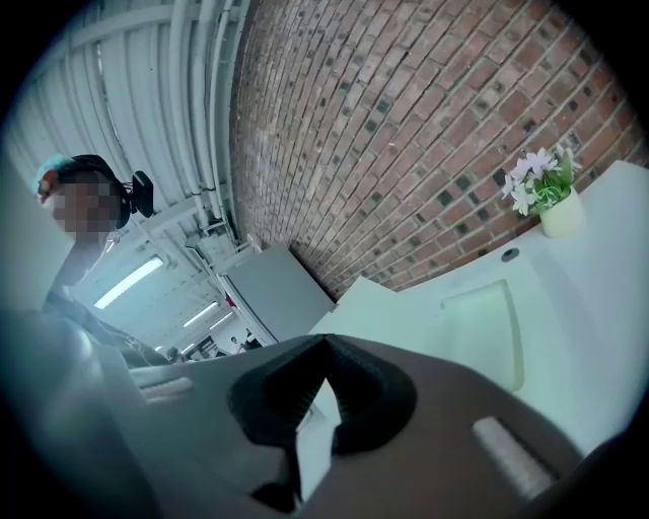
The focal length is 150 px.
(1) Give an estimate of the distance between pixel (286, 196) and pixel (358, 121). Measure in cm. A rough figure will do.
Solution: My estimate is 65 centimetres.
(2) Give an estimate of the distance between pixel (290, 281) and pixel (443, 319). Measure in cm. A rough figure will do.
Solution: My estimate is 94 centimetres.
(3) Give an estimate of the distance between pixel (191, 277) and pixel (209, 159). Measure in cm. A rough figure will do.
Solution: My estimate is 272 centimetres.
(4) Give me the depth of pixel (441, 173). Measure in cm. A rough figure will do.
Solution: It's about 37 centimetres away.
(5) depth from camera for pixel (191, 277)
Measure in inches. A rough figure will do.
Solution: Roughly 104 inches.
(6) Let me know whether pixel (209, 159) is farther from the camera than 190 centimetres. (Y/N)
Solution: N
